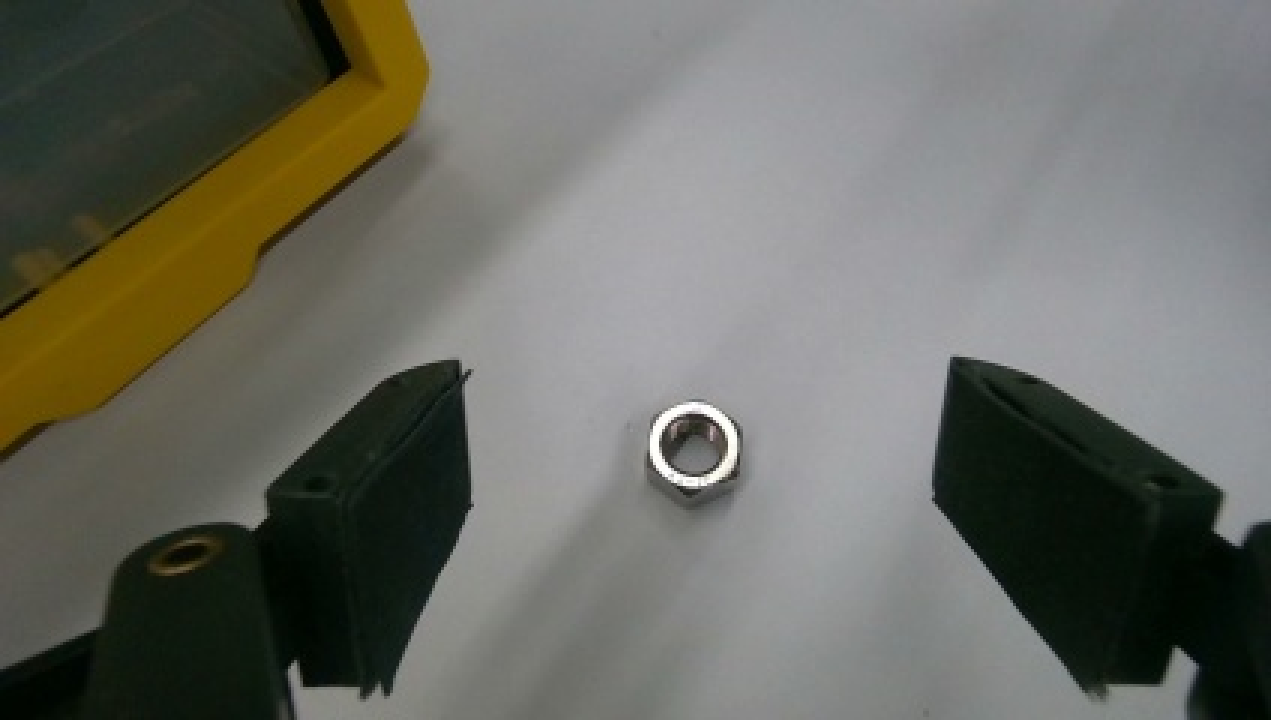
The large nut is roughly 20mm across.
In this image, the depth of the large nut is roughly 150mm.
